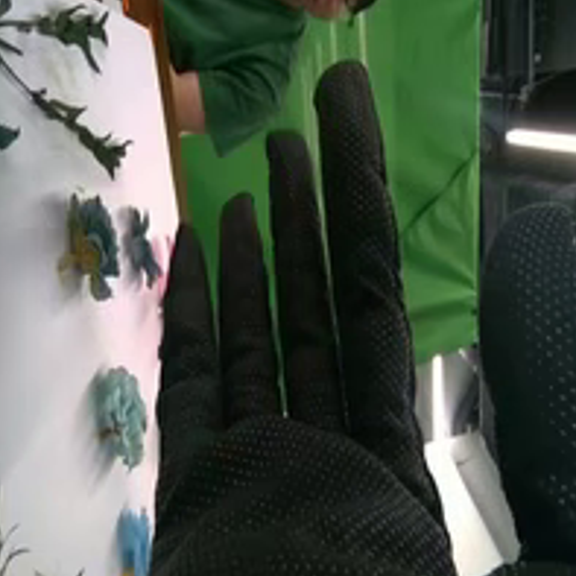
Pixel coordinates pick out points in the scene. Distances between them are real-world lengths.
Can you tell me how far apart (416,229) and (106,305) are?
1412mm

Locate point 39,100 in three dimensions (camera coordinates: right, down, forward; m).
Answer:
(-0.157, -0.067, 0.201)

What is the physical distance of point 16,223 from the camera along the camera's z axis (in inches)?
6.96

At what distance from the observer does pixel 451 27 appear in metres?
1.337

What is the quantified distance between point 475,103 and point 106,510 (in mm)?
1559

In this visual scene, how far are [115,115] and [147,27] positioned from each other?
132 mm

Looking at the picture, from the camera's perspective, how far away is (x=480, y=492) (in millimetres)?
2676

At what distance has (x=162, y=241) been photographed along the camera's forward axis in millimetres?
372

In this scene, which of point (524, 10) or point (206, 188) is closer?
point (206, 188)

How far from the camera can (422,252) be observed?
58.26 inches

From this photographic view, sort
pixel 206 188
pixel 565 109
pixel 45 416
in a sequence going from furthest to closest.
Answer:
pixel 565 109
pixel 206 188
pixel 45 416

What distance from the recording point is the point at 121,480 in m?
0.255

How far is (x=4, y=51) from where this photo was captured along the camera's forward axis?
0.178 meters

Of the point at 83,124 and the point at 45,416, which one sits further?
the point at 83,124

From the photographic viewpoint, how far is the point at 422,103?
1376 mm

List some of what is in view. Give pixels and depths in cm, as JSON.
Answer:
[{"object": "teal flower", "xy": [121, 416], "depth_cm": 22.7}, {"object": "leafy stem", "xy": [54, 106], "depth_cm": 21.4}, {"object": "blue flower", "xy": [133, 551], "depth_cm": 24.6}]

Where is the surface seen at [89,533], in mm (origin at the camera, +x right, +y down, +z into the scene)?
(-131, 91, 214)

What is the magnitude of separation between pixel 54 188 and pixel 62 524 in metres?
0.118
